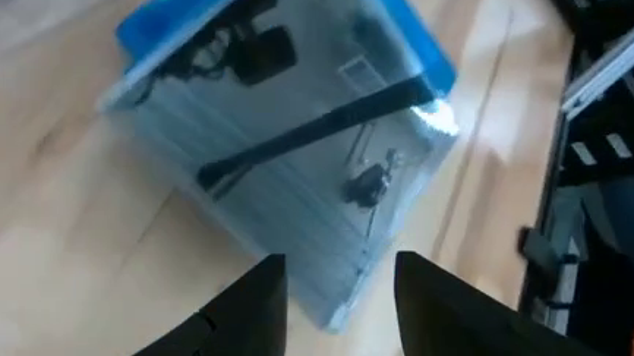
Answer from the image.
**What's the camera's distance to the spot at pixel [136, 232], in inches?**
The camera is 8.0 in from the spot at pixel [136, 232].

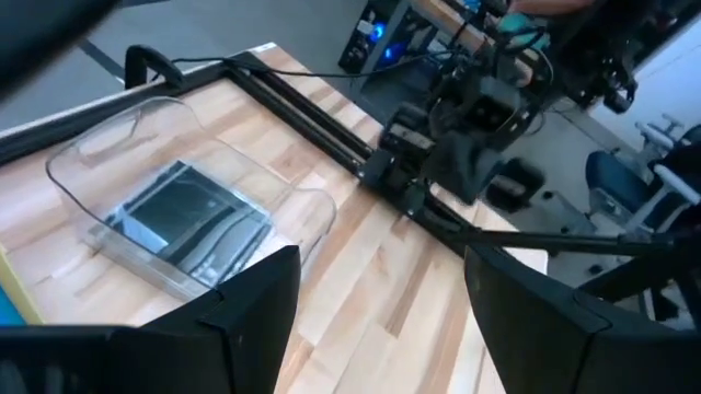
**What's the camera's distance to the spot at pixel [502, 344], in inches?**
The camera is 3.3 in from the spot at pixel [502, 344].

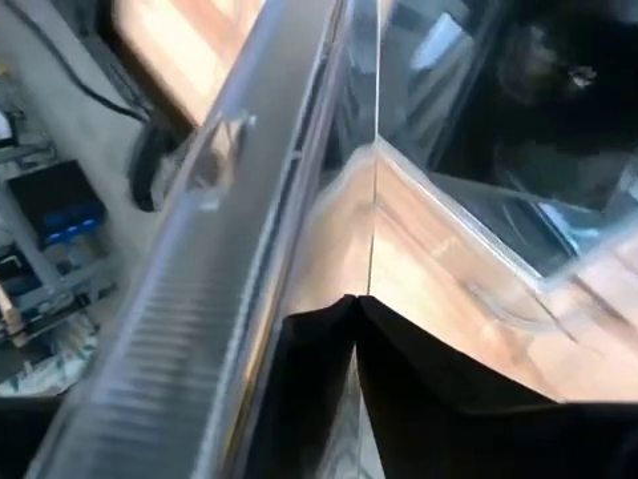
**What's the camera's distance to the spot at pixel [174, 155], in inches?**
The camera is 12.9 in from the spot at pixel [174, 155].

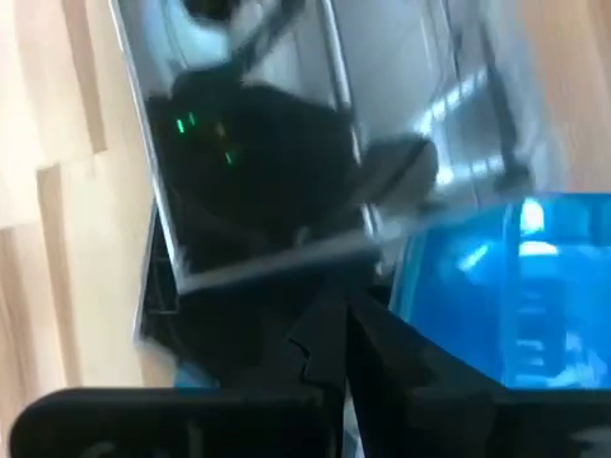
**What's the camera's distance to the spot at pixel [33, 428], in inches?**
The camera is 1.4 in from the spot at pixel [33, 428].

